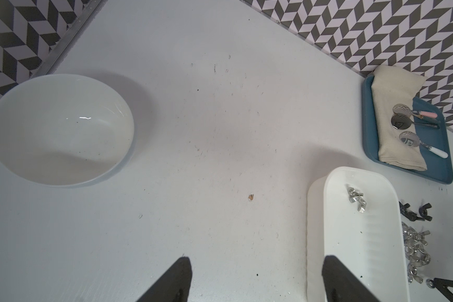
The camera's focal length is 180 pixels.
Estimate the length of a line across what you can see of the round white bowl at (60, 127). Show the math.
Actual size ≈ 12.6 cm
Edges: (60, 74), (60, 185)
Size in the image = 185 - 74 = 111 px
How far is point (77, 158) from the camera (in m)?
0.24
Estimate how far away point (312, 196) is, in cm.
32.1
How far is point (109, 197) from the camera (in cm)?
24.6
